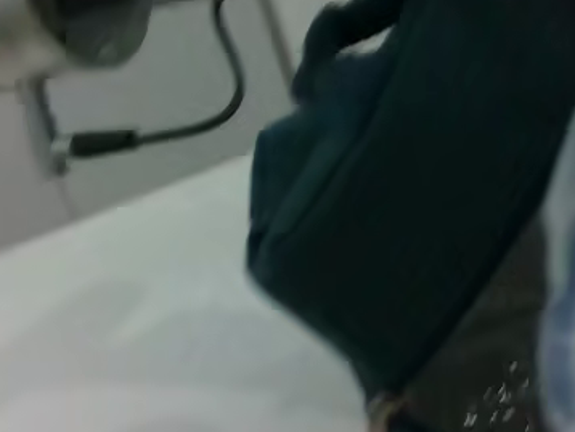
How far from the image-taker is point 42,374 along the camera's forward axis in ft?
1.670

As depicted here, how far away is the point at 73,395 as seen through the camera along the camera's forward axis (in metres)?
0.485

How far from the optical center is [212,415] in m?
0.443

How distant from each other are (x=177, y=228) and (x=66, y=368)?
0.149m

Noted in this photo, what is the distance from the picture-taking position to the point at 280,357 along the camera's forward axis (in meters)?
0.472

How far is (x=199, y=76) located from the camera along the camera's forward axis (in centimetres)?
132.8

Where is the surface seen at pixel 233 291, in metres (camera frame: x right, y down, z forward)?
(-0.030, 0.042, 0.541)

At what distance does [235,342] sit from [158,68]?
0.861 m

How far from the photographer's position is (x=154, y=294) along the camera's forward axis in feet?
1.834

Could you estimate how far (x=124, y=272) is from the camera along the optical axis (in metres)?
0.596

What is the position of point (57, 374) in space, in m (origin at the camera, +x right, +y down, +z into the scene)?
(-0.120, 0.083, 0.506)

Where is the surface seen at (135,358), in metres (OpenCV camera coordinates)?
(-0.079, 0.074, 0.503)

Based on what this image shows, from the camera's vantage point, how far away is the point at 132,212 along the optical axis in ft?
2.209

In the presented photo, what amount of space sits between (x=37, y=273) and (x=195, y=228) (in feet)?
0.342

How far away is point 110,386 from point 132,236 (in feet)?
0.558

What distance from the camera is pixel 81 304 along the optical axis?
570 millimetres
